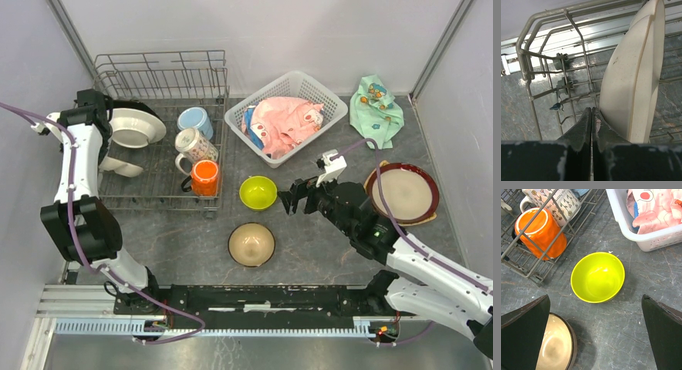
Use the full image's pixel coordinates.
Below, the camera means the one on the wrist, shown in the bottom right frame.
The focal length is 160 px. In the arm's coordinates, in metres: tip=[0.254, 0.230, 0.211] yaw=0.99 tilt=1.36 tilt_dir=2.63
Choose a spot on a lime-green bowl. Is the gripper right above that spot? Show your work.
Lime-green bowl: pixel (597, 276)
Going straight down, the gripper lands at: (623, 331)
Offset right in the picture ≈ -0.050 m
Offset up in the picture ≈ 0.123 m
Picture right, in the arm's axes = (cos(yaw), sin(yaw)) = (cos(0.99), sin(0.99)) = (0.549, 0.836)
Picture up, in the arm's axes = (-sin(yaw), cos(yaw)) = (-0.836, 0.549)
Move = offset right × picture right + offset up × picture up = -0.050 × (0.549, 0.836) + 0.123 × (-0.836, 0.549) = (-0.130, 0.026) m
Goal = tip + move = (0.254, 0.230) + (-0.130, 0.026) = (0.124, 0.256) m
Length of the move = √((-0.130)² + 0.026²) = 0.133 m
Lined up (within 0.02 m)? 0.133 ≥ 0.02, so no
